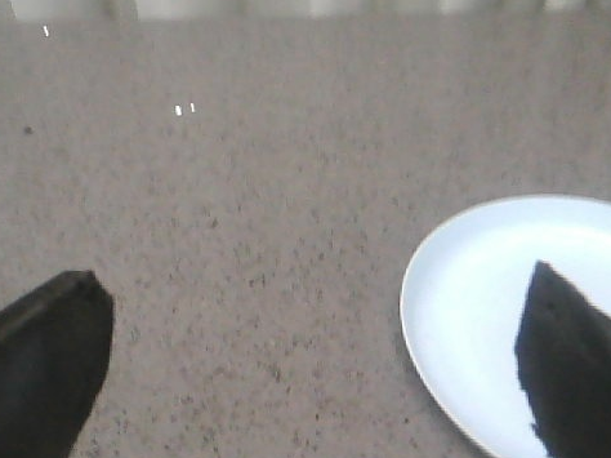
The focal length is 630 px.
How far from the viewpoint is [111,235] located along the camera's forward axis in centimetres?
40.1

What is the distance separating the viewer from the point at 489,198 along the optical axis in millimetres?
412

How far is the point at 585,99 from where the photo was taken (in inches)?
19.31

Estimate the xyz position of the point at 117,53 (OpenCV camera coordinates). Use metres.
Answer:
(-0.175, -0.164, 0.585)

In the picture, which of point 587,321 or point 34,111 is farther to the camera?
point 34,111

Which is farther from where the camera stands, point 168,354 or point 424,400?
point 168,354

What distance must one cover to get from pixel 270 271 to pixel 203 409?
91mm

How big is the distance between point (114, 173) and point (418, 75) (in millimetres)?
262

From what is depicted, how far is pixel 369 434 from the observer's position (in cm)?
29.8

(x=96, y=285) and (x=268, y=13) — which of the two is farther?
(x=268, y=13)

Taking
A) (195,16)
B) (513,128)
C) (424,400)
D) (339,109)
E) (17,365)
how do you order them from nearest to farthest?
(17,365)
(424,400)
(513,128)
(339,109)
(195,16)

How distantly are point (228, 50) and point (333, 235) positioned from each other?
268 mm

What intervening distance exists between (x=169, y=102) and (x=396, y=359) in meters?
0.299

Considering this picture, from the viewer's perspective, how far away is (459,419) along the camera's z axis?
0.288 m

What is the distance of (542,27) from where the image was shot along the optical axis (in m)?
0.589

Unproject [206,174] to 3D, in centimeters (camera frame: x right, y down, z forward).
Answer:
(-6.9, -3.8, 44.3)

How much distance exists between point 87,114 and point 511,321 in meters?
0.359

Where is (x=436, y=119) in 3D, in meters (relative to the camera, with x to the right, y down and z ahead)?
(0.101, -0.084, 0.480)

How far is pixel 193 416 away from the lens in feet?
1.014

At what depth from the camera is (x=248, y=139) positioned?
470 mm

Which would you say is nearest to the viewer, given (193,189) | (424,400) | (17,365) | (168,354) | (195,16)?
(17,365)

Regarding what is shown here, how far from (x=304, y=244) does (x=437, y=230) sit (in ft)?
0.265

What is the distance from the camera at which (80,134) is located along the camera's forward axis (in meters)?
0.486
